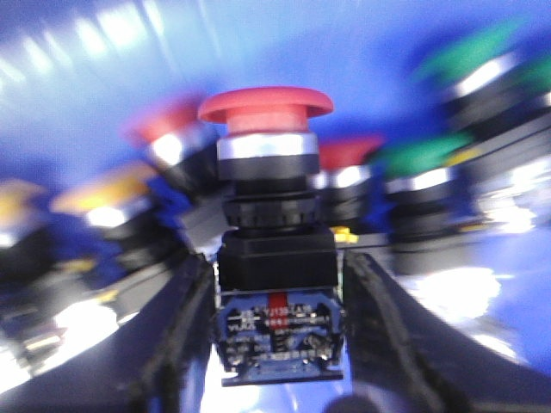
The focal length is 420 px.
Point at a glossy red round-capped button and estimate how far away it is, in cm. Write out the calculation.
Position in the image: (272, 107)
Edges: (199, 112), (332, 107)
Size in pixels = √((332 − 199)² + (112 − 107)²) = 133 px
True size ≈ 3.6 cm
Distance = focal length × true size ÷ size in pixels = 420 × 3.6 ÷ 133 = 11.4 cm
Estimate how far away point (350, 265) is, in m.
0.108
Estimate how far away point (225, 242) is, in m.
0.114
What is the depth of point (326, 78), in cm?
22.1
